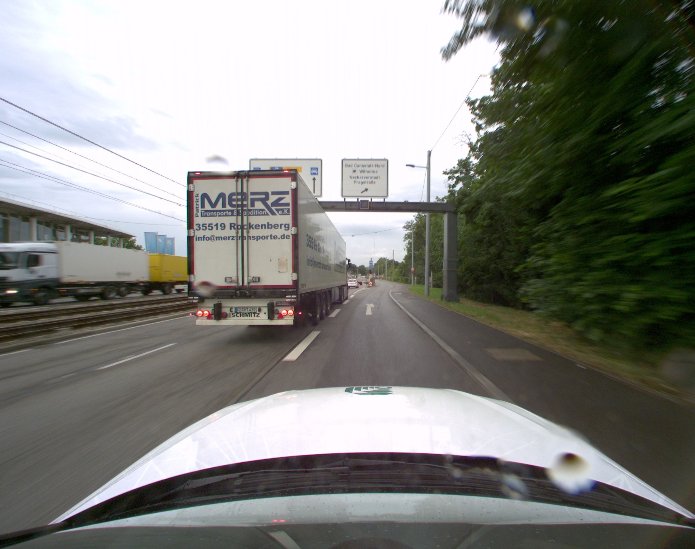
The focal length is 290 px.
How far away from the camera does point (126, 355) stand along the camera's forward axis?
6229 millimetres

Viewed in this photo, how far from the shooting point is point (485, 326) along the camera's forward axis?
7923 mm

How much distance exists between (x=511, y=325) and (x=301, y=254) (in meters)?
6.12

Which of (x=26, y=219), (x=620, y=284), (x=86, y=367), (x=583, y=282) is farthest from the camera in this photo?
(x=26, y=219)

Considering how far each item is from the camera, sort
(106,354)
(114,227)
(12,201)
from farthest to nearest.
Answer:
(114,227)
(12,201)
(106,354)

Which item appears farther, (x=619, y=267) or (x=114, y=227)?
(x=114, y=227)

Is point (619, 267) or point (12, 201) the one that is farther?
point (12, 201)

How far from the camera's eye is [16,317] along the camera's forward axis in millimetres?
11238

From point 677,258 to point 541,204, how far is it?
5.95 metres

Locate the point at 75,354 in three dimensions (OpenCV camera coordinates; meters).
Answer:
(-5.74, 1.68, 6.51)

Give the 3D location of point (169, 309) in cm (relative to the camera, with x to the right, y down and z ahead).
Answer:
(-813, 159, 1383)

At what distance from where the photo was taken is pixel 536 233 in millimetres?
7718

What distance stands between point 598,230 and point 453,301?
10.3 metres

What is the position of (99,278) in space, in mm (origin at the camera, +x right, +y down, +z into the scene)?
(-17926, 323, 22250)

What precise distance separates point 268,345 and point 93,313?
39.2ft

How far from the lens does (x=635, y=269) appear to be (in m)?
4.52

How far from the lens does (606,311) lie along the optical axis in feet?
16.0

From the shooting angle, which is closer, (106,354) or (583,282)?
(583,282)

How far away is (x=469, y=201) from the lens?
631 centimetres

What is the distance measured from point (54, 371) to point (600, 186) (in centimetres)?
1105

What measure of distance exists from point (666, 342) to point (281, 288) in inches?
254

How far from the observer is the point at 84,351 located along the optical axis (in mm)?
6734

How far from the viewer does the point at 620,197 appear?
4.39m
